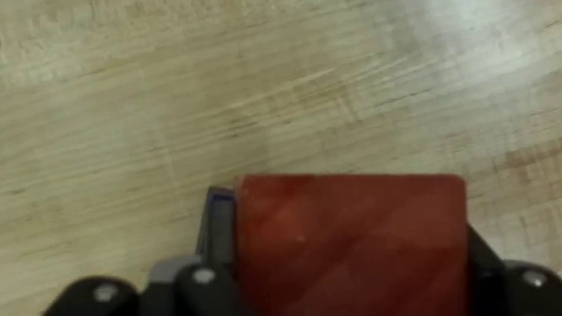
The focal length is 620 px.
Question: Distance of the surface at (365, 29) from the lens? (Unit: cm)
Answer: Around 25.5cm.

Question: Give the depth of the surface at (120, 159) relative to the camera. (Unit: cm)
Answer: Approximately 24.3cm.

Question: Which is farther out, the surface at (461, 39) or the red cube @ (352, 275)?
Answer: The surface at (461, 39) is the more distant one.

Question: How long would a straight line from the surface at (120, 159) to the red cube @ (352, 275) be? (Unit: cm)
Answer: 14.1cm or so.

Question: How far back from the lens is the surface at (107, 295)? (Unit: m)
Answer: About 0.109m.

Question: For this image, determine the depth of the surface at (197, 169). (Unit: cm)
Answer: About 24.7cm from the camera.

